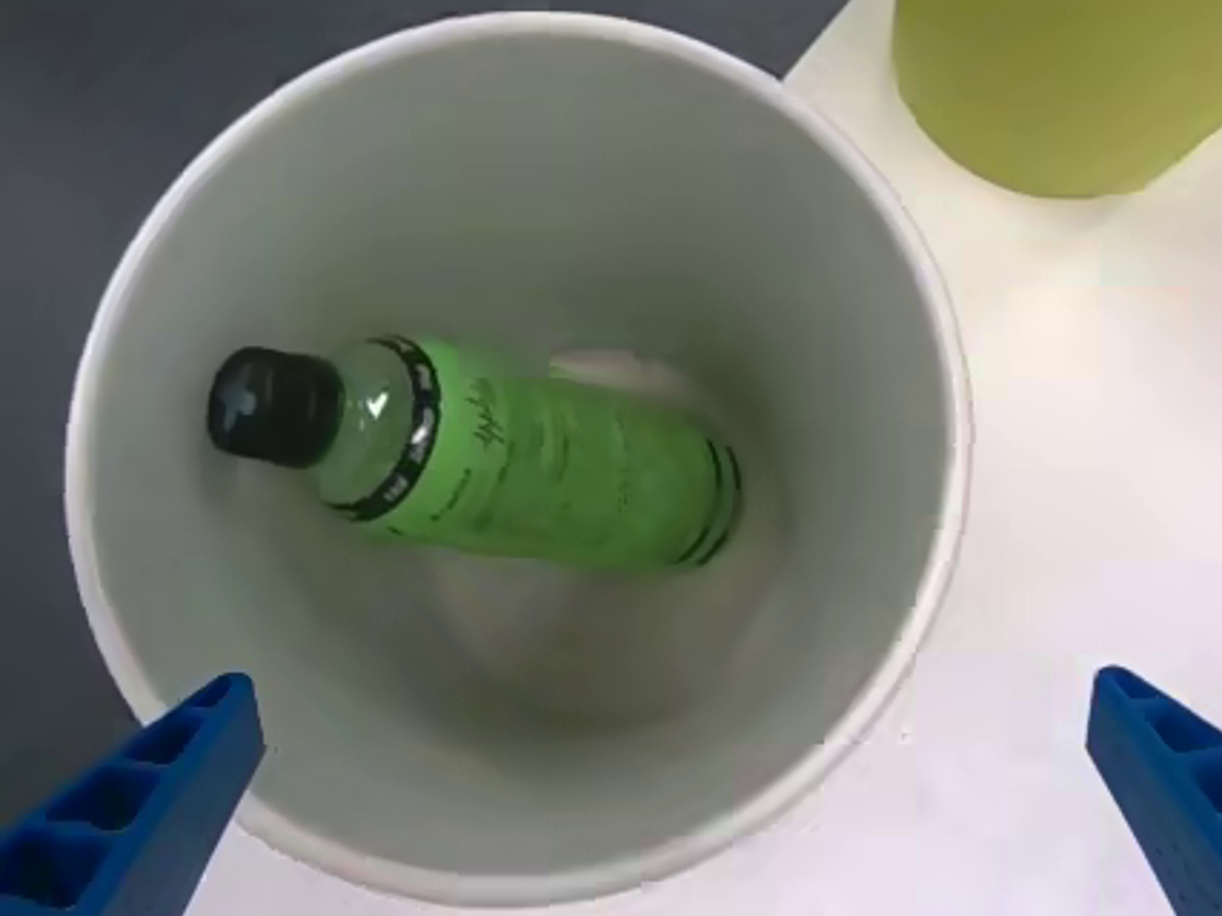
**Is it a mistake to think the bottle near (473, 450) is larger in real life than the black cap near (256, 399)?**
No.

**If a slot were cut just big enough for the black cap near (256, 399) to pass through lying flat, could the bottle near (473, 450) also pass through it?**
No.

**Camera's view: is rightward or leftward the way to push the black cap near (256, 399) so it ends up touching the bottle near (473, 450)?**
Rightward.

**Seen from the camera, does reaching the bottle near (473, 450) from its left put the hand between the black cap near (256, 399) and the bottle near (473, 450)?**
Yes.

